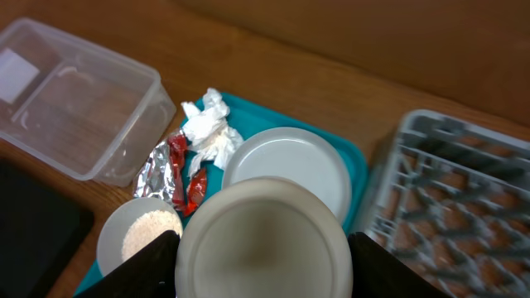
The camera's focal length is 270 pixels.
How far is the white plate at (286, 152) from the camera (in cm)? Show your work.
Real size ≈ 17.6 cm
Opposite edges: (237, 150), (350, 185)
Size in pixels = √((350 − 237)² + (185 − 150)²) = 118 px
Depth = focal length × real size / size in pixels = 270 × 17.6 / 118 = 40.3 cm
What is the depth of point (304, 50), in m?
0.501
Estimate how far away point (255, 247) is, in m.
0.088
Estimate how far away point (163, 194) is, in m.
0.383
